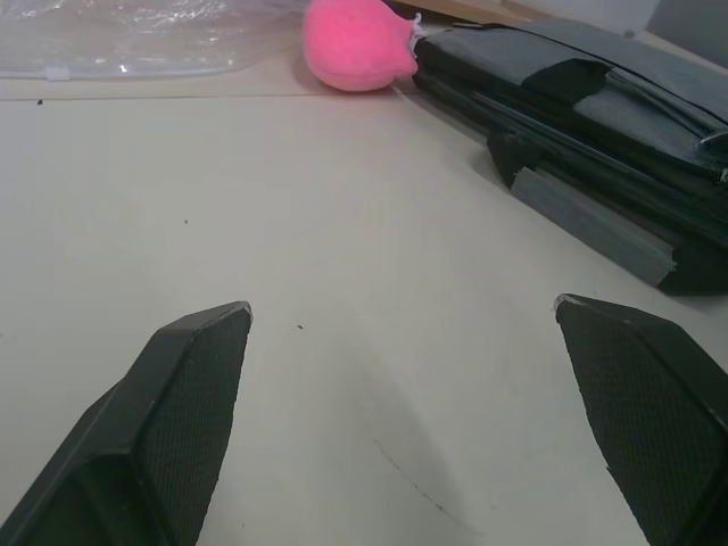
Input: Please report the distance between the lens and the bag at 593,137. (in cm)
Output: 27.3
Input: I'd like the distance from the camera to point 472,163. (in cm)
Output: 29.4
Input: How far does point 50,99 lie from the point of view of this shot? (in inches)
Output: 10.0
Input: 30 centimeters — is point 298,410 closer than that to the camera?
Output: yep
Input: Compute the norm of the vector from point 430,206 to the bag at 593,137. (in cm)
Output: 11.8
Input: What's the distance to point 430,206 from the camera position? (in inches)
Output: 9.7
